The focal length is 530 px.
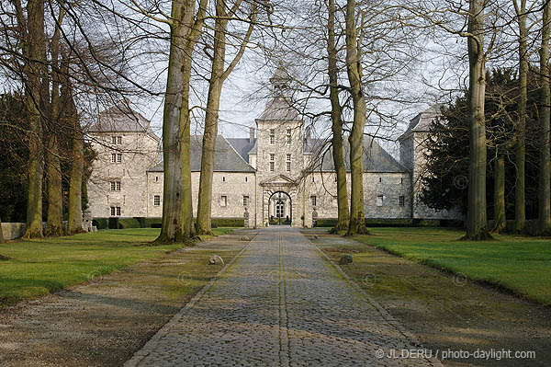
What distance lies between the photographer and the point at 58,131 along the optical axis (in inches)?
354

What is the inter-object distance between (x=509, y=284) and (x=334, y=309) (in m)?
3.60

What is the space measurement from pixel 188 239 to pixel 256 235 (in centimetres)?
1058

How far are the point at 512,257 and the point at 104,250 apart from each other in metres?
11.9

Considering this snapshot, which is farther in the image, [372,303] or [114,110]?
[114,110]

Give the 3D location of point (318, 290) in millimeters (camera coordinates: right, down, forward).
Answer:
(697, 1738, 8672)

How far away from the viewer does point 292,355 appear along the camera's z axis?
4676mm

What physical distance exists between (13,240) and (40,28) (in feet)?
38.5

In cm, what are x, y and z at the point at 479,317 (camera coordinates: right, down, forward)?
(252, 165, 656)

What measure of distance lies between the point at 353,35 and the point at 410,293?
67.6ft

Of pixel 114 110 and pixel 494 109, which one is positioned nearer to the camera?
pixel 114 110

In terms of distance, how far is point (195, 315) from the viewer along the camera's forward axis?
258 inches

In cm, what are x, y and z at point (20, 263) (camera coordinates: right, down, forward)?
(-577, 181, 1203)

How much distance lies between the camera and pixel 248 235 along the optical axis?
31.0m

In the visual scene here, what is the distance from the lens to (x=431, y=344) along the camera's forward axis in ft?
17.1

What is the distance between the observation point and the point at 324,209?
60719mm

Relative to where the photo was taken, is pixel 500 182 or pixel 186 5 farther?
pixel 500 182

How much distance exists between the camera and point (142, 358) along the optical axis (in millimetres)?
4582

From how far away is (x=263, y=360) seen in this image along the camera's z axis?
453 centimetres

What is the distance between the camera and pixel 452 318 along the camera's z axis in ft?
21.3

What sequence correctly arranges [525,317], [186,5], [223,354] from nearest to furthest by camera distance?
[223,354], [525,317], [186,5]

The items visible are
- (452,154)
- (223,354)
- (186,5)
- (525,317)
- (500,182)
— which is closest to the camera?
(223,354)

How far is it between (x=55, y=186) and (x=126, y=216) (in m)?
35.3
